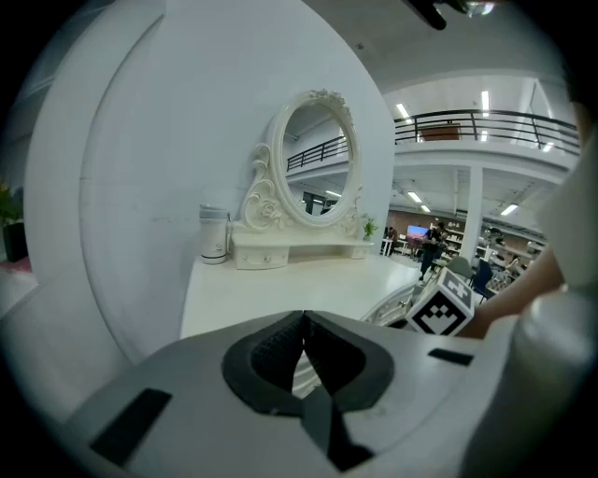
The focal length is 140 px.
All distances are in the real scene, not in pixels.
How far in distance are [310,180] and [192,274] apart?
610 millimetres

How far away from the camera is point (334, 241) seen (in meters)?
0.645

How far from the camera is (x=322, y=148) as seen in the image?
0.640 metres

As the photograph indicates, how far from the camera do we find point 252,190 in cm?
47.5

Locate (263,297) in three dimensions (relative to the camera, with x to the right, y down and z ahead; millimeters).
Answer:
(-79, 129, 299)

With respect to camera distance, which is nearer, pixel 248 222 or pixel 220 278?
pixel 220 278

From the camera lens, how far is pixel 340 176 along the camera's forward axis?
29.63 inches

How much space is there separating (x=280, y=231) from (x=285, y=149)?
0.348 m

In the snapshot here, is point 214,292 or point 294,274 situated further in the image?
point 294,274

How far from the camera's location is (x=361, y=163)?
28.75 inches

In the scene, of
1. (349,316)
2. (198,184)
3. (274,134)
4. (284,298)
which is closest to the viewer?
(349,316)

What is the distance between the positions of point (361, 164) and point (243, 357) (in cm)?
93.2

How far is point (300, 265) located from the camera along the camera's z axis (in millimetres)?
523

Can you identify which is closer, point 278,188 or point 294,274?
point 294,274

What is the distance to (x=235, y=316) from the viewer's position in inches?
8.77

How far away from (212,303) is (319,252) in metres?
0.513

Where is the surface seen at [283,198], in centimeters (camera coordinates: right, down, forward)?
(-6.0, -16.4, 53.3)

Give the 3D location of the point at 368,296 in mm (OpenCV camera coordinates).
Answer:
(196, 159, 358)

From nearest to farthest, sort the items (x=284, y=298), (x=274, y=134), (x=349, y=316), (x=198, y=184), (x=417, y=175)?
(x=349, y=316) < (x=284, y=298) < (x=198, y=184) < (x=274, y=134) < (x=417, y=175)

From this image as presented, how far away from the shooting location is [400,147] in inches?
91.81

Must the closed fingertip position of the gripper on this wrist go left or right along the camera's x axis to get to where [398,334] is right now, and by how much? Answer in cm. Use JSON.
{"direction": "right", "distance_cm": 4.5}

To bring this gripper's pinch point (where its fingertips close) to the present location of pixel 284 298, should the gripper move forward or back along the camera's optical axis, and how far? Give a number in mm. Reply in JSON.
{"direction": "forward", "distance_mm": 198}

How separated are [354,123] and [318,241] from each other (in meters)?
0.772

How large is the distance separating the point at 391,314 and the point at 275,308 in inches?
19.57

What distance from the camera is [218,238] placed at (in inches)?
15.54

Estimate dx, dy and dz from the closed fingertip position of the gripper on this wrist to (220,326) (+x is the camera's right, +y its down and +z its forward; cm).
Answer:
(-13.8, 8.9, 8.3)

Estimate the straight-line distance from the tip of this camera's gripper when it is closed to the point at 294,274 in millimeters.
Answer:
342
